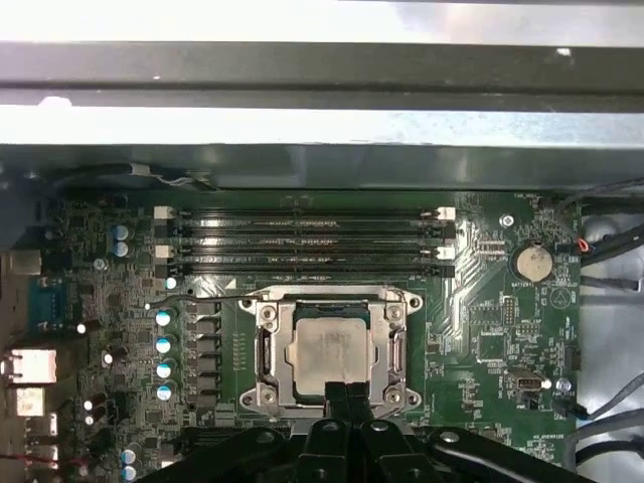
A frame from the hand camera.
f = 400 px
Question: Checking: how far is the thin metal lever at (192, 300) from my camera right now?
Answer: 22.1 centimeters

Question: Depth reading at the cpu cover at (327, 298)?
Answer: 22.1 centimeters

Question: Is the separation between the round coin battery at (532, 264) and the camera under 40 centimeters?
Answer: yes

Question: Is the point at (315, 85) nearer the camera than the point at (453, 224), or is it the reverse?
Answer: the point at (315, 85)

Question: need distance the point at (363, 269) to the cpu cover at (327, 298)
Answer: 2.6 centimeters

